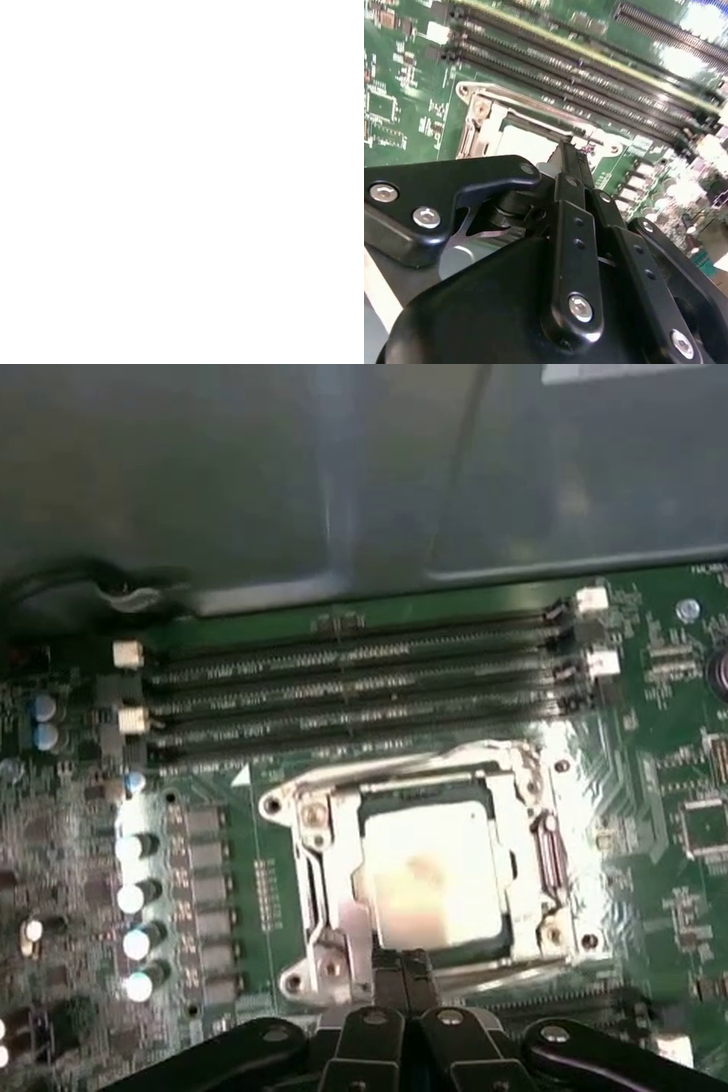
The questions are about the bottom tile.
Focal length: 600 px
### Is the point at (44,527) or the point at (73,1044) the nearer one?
point at (44,527)

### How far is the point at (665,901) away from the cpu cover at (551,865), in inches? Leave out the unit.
1.6

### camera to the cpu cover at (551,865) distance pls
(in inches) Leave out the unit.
7.3

